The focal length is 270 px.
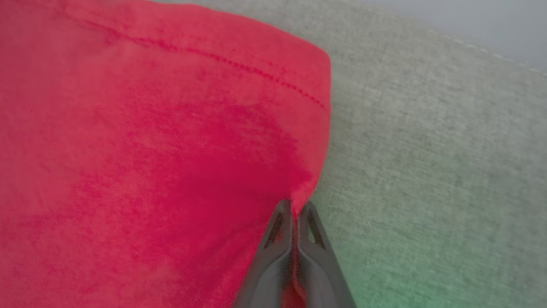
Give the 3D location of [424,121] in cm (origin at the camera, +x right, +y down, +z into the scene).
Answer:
(6.9, -1.5, 12.0)

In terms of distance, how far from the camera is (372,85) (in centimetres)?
12.6

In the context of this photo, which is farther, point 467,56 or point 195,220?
point 467,56

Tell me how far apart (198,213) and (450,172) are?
10.7cm

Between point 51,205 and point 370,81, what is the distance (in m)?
0.147

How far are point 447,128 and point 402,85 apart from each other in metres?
0.028

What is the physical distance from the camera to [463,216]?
0.351ft

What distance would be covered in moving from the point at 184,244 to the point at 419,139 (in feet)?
0.352

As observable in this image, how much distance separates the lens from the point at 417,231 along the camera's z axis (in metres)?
0.107

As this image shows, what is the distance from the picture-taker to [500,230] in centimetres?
10.3

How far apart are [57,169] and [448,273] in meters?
0.163

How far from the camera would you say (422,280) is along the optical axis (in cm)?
10.1

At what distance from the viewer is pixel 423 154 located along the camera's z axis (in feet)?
0.381

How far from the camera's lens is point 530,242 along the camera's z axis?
0.101 metres

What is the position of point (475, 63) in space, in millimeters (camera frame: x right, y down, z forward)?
(100, -45, 128)

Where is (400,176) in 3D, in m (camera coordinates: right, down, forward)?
(0.055, 0.010, 0.114)

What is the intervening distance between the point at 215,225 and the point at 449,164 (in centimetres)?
10.2

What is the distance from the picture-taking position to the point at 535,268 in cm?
9.8

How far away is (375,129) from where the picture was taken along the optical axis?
0.395ft
